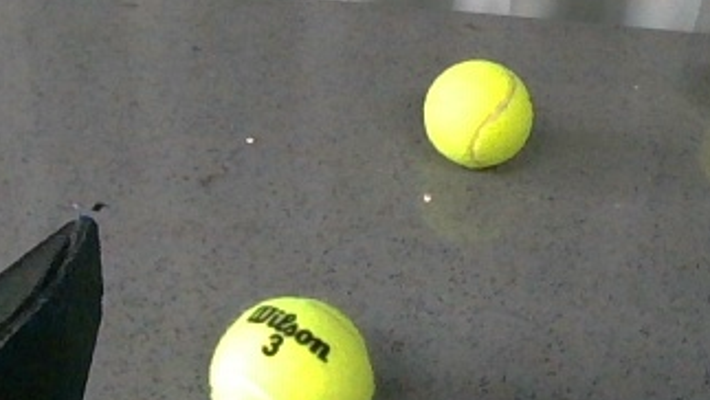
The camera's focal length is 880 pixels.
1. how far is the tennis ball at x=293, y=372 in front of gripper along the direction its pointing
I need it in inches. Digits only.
6.5
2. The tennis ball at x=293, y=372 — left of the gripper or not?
Yes.
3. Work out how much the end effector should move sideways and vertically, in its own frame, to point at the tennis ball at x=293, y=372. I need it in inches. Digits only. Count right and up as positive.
(-1.6, -8.2)
